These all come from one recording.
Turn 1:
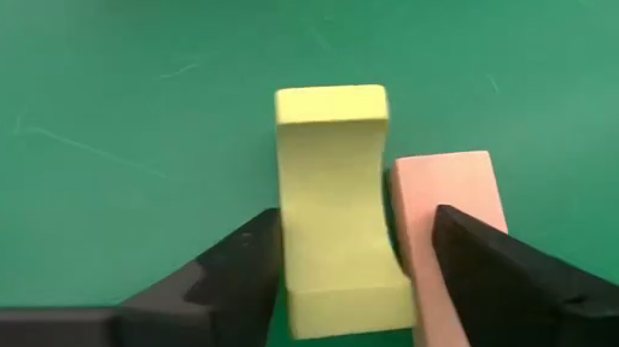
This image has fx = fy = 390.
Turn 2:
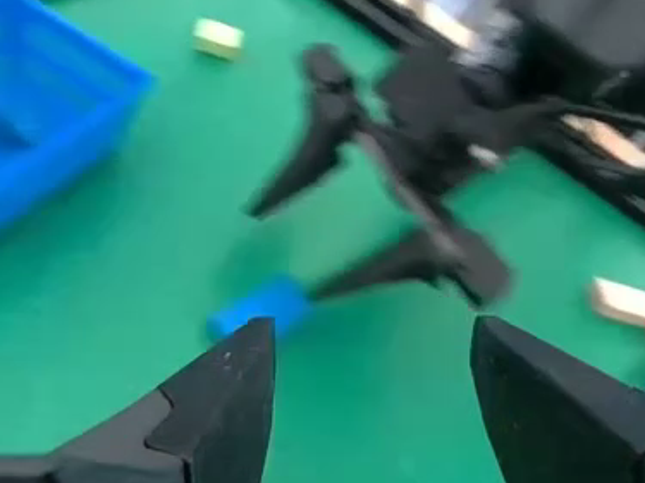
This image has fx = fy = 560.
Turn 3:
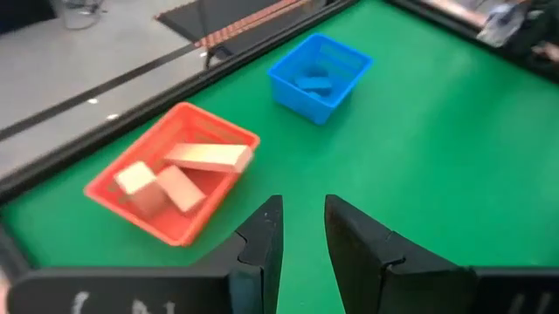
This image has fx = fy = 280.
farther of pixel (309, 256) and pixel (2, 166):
pixel (2, 166)
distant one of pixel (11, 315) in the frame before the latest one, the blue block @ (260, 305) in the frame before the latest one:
blue block @ (260, 305) in the frame before the latest one
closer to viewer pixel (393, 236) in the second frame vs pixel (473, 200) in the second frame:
pixel (393, 236) in the second frame
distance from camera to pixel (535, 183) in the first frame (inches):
4.8
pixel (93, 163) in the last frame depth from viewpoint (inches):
14.2
